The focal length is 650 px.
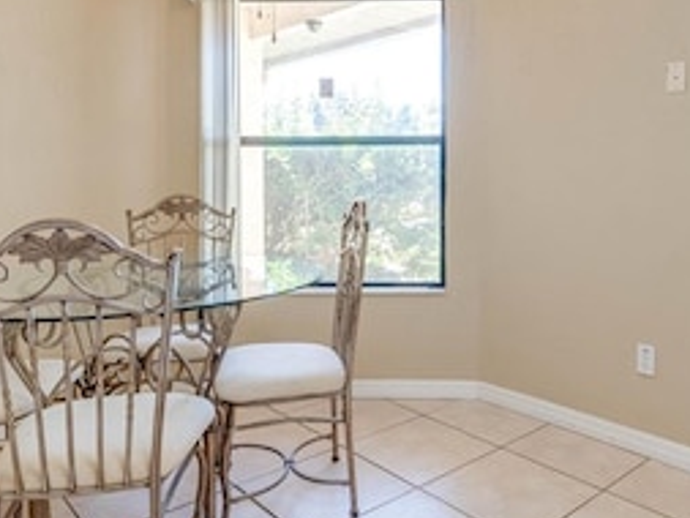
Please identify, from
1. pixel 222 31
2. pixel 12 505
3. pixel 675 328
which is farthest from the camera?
pixel 222 31

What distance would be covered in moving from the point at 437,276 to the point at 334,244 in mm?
555

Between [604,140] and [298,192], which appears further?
[298,192]

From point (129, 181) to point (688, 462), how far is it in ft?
8.94

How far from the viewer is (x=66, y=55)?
305 centimetres

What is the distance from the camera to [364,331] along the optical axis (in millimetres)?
3309

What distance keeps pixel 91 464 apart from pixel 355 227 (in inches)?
41.1

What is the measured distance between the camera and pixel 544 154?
2785 millimetres

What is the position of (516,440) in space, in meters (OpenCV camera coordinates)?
(0.73, 0.73, 2.74)

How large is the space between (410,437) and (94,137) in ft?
6.51

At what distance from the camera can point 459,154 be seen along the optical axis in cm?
312

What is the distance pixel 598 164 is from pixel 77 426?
79.9 inches

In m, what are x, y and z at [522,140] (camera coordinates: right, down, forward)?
(0.83, -0.56, 2.88)

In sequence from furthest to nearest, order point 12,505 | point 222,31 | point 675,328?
point 222,31 → point 675,328 → point 12,505

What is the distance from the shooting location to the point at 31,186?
119 inches

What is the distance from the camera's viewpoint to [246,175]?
3.40 meters

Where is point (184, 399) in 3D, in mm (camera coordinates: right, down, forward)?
(-426, 370, 1947)

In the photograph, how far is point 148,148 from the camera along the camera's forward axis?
10.9 feet

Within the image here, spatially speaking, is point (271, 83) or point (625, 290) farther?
point (271, 83)

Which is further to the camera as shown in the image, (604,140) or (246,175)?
(246,175)

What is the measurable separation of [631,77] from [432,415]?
1.72 metres

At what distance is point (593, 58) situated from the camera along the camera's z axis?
251 centimetres

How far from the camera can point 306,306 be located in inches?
132
